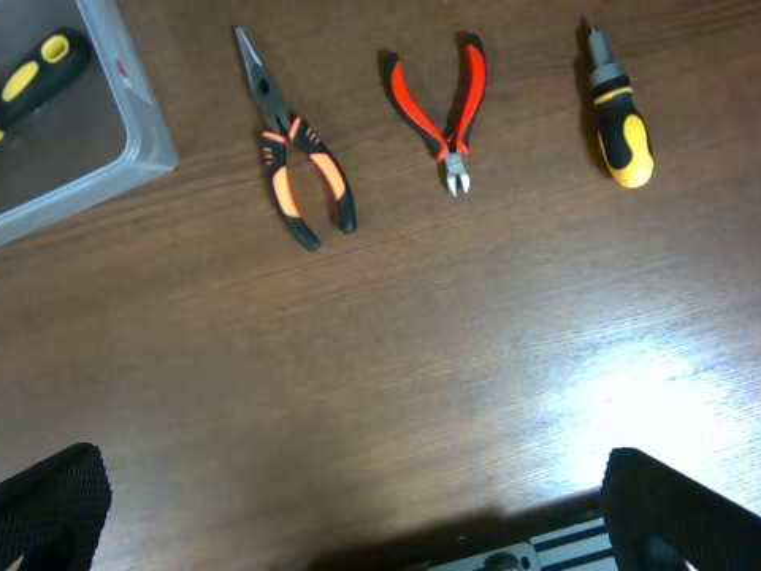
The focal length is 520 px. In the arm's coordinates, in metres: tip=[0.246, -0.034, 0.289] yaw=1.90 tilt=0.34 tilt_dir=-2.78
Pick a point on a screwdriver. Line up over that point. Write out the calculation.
Screwdriver: at (623, 141)
Spot straight below the gripper: (361, 296)
Offset right in the image ≈ 0.182 m
Offset up in the image ≈ 0.112 m
Image right, in the arm's axes = (cos(yaw), sin(yaw)) = (cos(1.90), sin(1.90)) = (-0.323, 0.946)
Image up, in the arm's axes = (-sin(yaw), cos(yaw)) = (-0.946, -0.323)
Move = offset right * image right + offset up * image up = 0.182 * (-0.323, 0.946) + 0.112 * (-0.946, -0.323) = (-0.165, 0.136) m
Target = tip + move = (0.246, -0.034) + (-0.165, 0.136) = (0.081, 0.102) m
Length of the move = sqrt((-0.165)^2 + 0.136^2) = 0.214 m
Lined up before the move (within 0.02 m)? 0.214 >= 0.02, so no
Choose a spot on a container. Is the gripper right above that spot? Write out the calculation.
Container: at (89, 148)
Spot straight below the gripper: (361, 296)
Offset right in the image ≈ -0.206 m
Offset up in the image ≈ 0.112 m
Image right, in the arm's axes = (cos(yaw), sin(yaw)) = (cos(1.90), sin(1.90)) = (-0.323, 0.946)
Image up, in the arm's axes = (-sin(yaw), cos(yaw)) = (-0.946, -0.323)
Move = offset right * image right + offset up * image up = -0.206 * (-0.323, 0.946) + 0.112 * (-0.946, -0.323) = (-0.039, -0.231) m
Target = tip + move = (0.246, -0.034) + (-0.039, -0.231) = (0.207, -0.265) m
Length of the move = sqrt((-0.039)^2 + (-0.231)^2) = 0.234 m
Lined up (within 0.02 m)? 0.234 >= 0.02, so no
